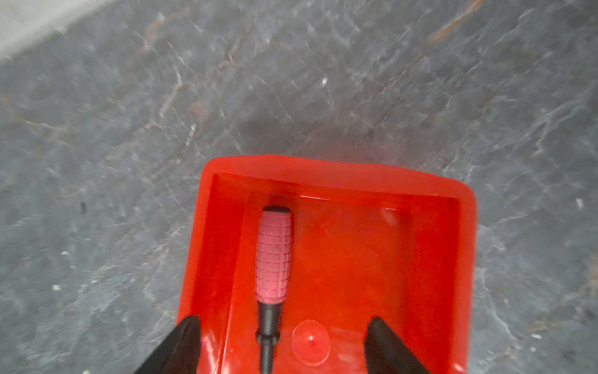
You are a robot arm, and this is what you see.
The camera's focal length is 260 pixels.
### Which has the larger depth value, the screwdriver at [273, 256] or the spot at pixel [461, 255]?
The screwdriver at [273, 256].

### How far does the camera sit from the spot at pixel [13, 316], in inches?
Roughly 8.2in.

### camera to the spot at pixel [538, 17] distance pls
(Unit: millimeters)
Depth: 181mm.

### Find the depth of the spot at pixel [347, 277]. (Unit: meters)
That's 0.174m.

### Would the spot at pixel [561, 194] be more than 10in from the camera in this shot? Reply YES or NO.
NO

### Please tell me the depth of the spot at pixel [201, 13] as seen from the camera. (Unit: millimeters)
Roughly 220mm.

